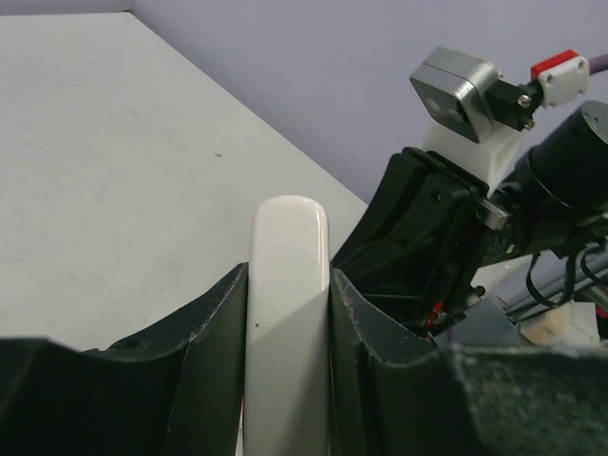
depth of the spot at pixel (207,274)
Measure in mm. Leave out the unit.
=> 465
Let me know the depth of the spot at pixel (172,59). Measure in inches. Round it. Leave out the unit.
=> 29
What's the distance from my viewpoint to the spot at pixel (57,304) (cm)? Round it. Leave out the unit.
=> 36
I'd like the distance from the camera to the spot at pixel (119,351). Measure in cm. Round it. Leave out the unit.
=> 7
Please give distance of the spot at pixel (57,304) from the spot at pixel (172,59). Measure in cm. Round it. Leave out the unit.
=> 56
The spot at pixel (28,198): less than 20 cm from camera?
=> No.
